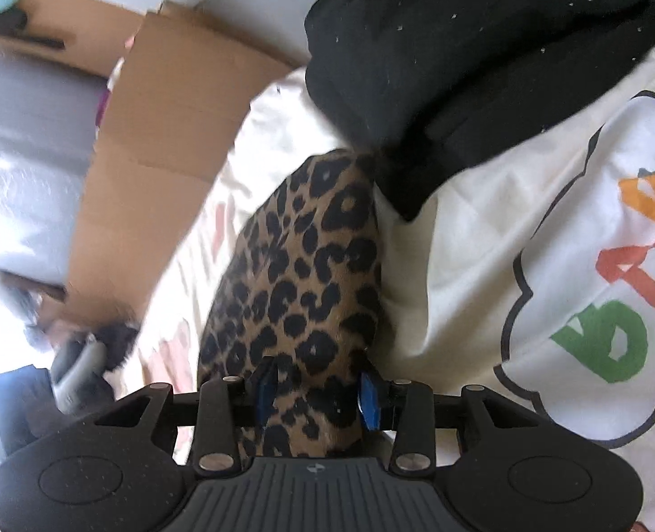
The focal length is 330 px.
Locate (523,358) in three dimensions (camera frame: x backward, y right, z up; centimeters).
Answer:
(-11.5, 8.0, -3.6)

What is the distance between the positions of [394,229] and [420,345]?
0.07 m

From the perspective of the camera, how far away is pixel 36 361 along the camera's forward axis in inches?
27.65

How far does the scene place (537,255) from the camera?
11.9 centimetres

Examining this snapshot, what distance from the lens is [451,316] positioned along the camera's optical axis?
138mm

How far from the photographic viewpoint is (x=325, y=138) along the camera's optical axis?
0.25 m

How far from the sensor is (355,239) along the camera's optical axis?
0.14 meters

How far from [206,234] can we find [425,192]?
0.35 metres

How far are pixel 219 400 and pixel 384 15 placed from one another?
25.1 centimetres

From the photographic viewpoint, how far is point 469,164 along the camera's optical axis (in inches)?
5.96

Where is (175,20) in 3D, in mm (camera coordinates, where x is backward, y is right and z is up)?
(-258, -159, 268)

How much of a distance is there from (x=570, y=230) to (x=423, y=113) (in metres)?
0.09

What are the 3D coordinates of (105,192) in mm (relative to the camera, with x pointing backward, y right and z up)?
(-455, -365, 128)

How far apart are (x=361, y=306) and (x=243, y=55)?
13.73 inches

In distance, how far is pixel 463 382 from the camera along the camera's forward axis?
133 millimetres

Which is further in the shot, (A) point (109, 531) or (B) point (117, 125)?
(B) point (117, 125)

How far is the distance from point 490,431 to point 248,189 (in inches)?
13.80

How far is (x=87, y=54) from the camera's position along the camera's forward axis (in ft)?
1.53

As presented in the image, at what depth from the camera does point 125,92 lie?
31.5 centimetres

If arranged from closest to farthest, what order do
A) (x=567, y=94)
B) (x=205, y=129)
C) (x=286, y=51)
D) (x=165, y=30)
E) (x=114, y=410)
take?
1. (x=114, y=410)
2. (x=567, y=94)
3. (x=165, y=30)
4. (x=286, y=51)
5. (x=205, y=129)

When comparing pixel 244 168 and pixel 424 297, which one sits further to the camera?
pixel 244 168

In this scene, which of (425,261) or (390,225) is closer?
(425,261)

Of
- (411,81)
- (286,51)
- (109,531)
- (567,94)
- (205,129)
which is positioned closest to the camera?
(109,531)
